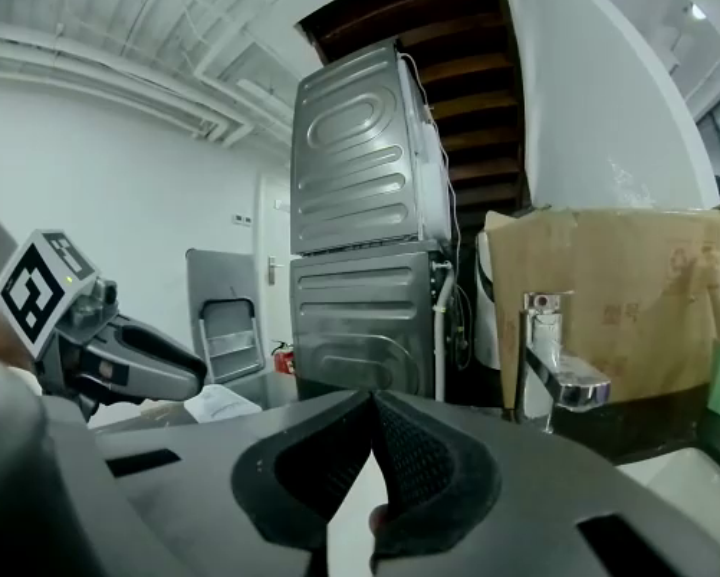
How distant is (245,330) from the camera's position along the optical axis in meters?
1.81

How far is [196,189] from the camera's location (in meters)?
1.58

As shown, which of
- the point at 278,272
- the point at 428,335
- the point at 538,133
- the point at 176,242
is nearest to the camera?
the point at 428,335

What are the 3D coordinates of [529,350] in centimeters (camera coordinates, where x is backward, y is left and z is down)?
(-18.7, -17.8, 6.6)

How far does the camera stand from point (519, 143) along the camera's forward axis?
46.67 inches

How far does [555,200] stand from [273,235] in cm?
264.9

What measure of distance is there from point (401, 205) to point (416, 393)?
1.749ft

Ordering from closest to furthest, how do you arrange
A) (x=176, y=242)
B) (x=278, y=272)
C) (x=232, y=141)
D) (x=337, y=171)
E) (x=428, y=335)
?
(x=428, y=335) → (x=337, y=171) → (x=176, y=242) → (x=232, y=141) → (x=278, y=272)

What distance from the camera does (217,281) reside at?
1626mm

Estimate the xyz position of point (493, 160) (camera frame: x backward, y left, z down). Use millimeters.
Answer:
(-1427, -1076, -1044)

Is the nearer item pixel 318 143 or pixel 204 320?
pixel 318 143

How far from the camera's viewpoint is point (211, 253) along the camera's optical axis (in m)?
1.60

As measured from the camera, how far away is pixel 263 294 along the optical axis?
2223 millimetres

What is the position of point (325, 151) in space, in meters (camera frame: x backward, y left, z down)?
(-0.679, 0.124, -0.473)

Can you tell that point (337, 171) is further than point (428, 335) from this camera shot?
Yes

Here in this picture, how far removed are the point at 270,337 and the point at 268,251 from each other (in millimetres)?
940

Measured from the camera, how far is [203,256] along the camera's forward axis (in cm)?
153.4

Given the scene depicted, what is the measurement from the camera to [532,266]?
26.8cm

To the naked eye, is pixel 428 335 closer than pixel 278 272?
Yes

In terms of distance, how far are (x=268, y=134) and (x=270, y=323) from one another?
2040mm

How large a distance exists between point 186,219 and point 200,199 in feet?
0.78

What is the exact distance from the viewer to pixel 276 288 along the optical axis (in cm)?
237.2

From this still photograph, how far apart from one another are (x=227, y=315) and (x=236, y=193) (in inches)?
47.68
